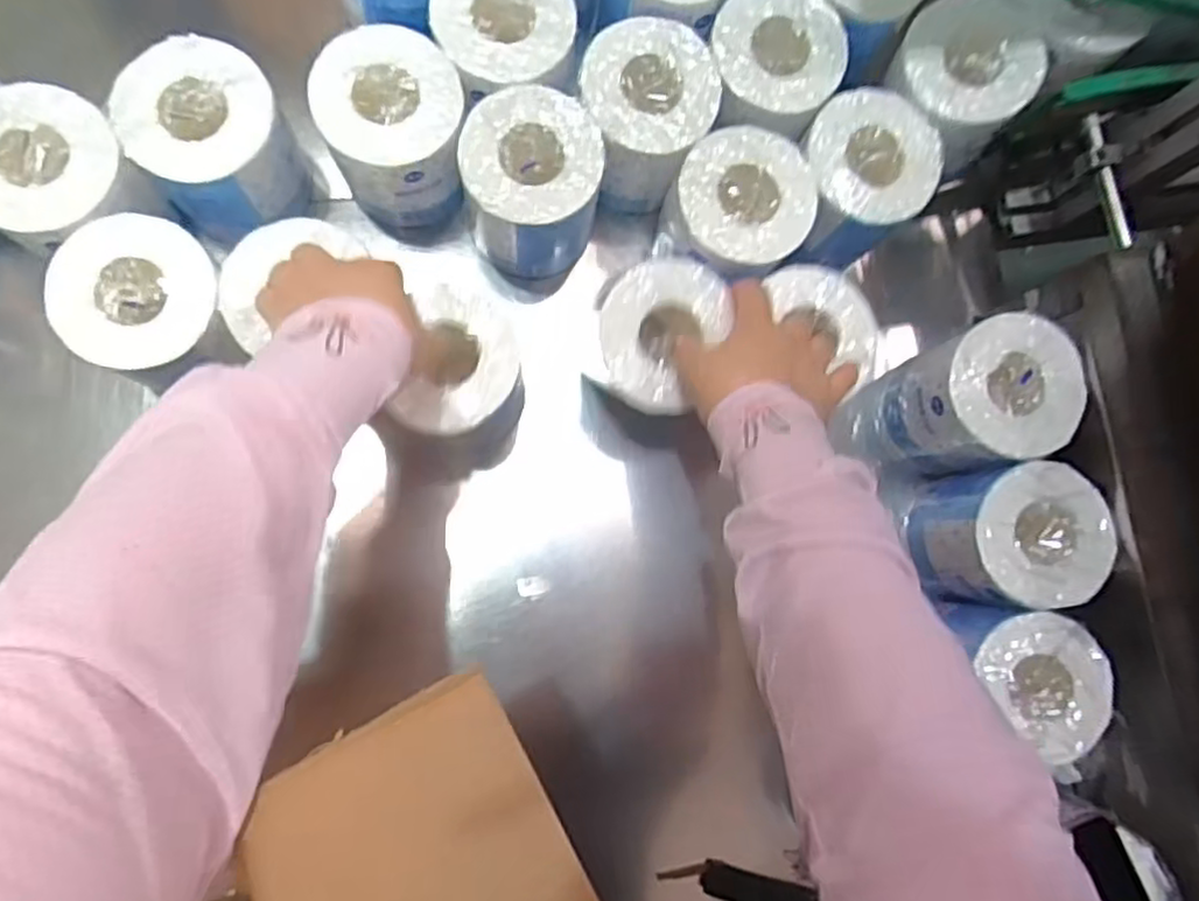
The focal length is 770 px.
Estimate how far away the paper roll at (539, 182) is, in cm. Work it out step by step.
Edge pixels: (530, 84), (530, 281)
Real span ≈ 14.7 cm
Span in pixels = 281 - 84 = 197 px
Distance = focal length × real span / span in pixels = 770 × 14.7 / 197 = 57.5 cm
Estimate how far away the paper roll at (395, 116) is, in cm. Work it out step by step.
Edge pixels: (387, 23), (387, 230)
Real span ≈ 15.2 cm
Span in pixels = 230 - 23 = 207 px
Distance = focal length × real span / span in pixels = 770 × 15.2 / 207 = 56.5 cm
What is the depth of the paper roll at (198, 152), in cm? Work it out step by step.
Edge pixels: (157, 42), (249, 232)
Real span ≈ 15.2 cm
Span in pixels = √((249 - 157)² + (232 - 42)²) = 211 px
Distance = focal length × real span / span in pixels = 770 × 15.2 / 211 = 55.5 cm
